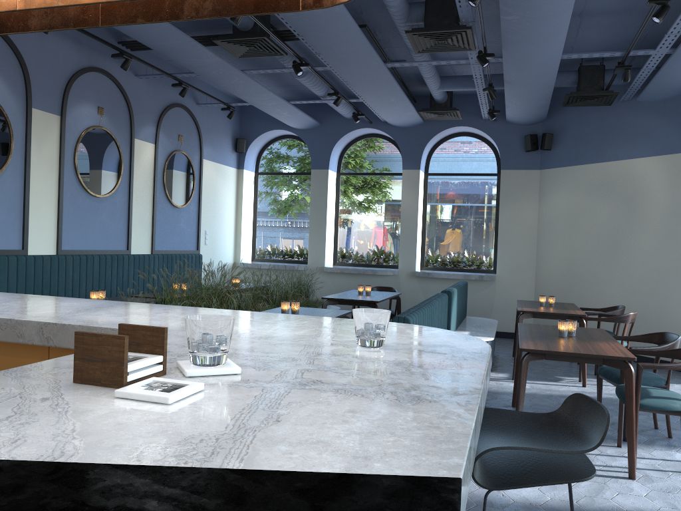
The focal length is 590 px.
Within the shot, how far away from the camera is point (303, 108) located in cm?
1035

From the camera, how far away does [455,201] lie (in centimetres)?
1011

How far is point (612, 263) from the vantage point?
8.08 metres

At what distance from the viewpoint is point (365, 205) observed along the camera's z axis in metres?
10.6

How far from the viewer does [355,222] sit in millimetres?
10613

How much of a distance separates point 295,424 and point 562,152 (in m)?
8.83

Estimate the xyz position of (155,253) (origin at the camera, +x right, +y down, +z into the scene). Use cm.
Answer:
(-260, -3, 831)

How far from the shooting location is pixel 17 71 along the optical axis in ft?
19.5

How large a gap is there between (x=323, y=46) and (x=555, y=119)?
181 inches

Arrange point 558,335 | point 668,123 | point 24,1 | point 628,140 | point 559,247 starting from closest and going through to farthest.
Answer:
point 24,1, point 558,335, point 668,123, point 628,140, point 559,247

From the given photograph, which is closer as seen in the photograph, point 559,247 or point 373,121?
point 559,247

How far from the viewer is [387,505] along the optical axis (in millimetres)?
836

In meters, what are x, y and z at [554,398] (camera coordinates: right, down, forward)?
(2.05, 1.37, 5.64)

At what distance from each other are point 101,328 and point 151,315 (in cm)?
31

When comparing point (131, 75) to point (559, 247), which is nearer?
point (131, 75)

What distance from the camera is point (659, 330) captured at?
746cm

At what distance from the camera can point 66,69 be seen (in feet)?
21.6

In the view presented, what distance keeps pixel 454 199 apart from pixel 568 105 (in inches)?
105

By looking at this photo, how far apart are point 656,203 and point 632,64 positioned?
1863 millimetres

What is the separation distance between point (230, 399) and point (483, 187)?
9396 mm

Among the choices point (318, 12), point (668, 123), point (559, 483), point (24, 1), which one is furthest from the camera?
point (668, 123)

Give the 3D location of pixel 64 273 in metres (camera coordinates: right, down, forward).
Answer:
(-3.07, 0.20, 6.57)

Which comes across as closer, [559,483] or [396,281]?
[559,483]
